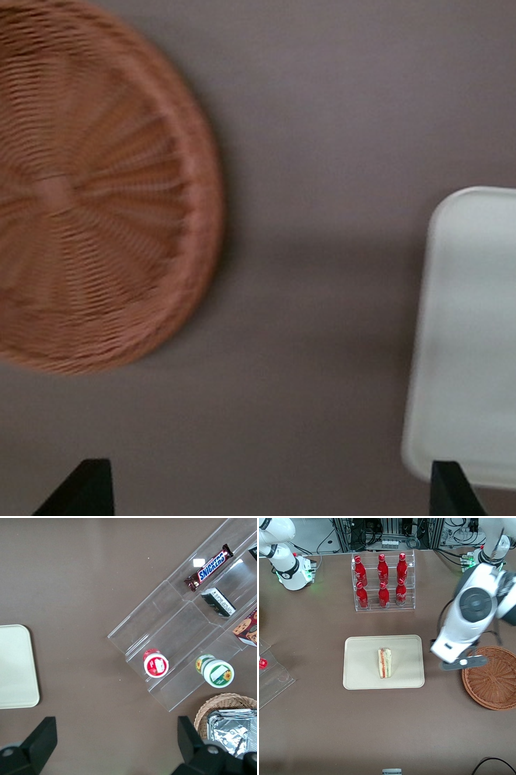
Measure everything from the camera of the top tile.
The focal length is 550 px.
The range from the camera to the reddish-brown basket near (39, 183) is 48.1cm.
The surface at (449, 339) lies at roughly 45.0cm from the camera.
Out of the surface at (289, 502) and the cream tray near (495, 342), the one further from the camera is the surface at (289, 502).
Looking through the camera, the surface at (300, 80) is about 43.5cm away.
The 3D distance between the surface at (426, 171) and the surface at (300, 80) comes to 12.3cm.
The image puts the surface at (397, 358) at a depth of 46.5cm.
